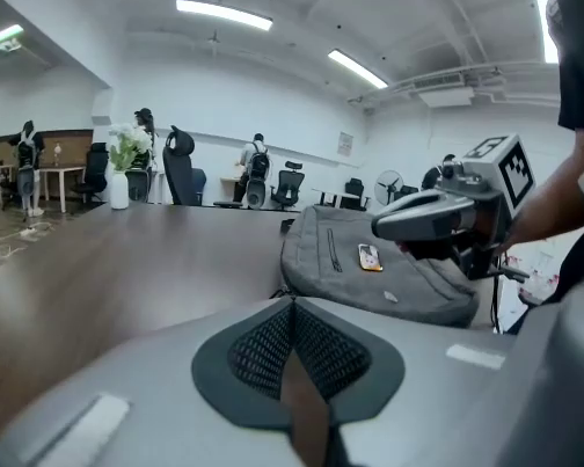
Q1. How far from the camera would you say point (250, 75) is? Round it.
A1. 2.5 m.

Q2. Of point (413, 94) and the backpack @ (370, 264), which sits deeper in the scene?
A2. Point (413, 94).

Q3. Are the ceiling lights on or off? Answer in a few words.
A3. switched on

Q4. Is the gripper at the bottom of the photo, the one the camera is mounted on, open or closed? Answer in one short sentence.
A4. The gripper is closed, with its fingertips together.

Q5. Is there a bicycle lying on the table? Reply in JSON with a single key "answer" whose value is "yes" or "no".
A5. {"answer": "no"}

